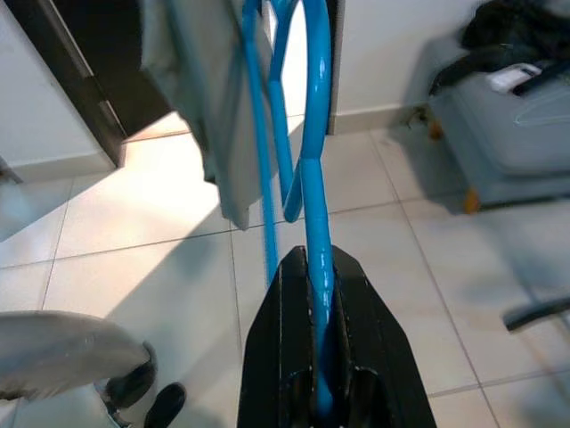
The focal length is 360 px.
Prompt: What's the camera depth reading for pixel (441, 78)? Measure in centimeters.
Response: 94.8 cm

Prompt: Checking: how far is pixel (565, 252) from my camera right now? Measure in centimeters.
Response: 96.7 cm

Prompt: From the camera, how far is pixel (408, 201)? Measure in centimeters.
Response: 109.8 cm

